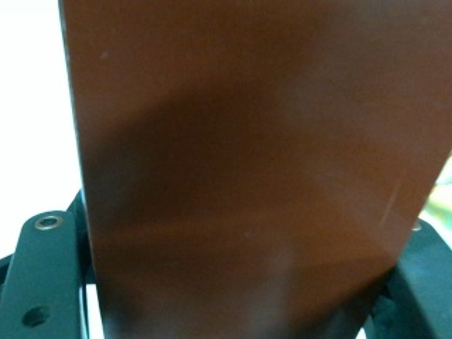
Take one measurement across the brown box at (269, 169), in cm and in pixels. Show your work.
Actual size ≈ 6.1 cm
Edge pixels: (82, 169), (439, 169)
Apparent size = 439 - 82 = 357 px
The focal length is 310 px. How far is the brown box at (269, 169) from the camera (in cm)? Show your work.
Distance from the camera = focal length × actual size / apparent size = 310 × 6.1 / 357 = 5.3 cm
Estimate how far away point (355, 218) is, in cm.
5.8
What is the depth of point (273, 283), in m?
0.066
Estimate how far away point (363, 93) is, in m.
0.045
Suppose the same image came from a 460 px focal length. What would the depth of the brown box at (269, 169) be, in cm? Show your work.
Distance from the camera = focal length × actual size / apparent size = 460 × 6.1 / 357 = 7.9 cm
